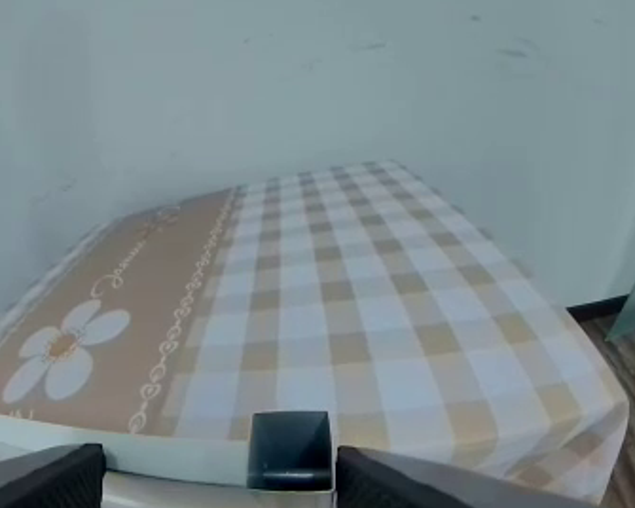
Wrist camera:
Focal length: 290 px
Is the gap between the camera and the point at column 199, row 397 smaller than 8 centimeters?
No
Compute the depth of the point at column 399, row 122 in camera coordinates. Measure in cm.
Roughly 71.7 centimeters
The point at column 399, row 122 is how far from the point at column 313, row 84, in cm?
Roughly 22.0 centimeters
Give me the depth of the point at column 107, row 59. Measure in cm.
Roughly 52.1 centimeters
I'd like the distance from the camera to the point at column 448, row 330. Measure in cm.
Roughly 23.0 centimeters
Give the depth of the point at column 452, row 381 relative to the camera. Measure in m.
Roughly 0.189 meters
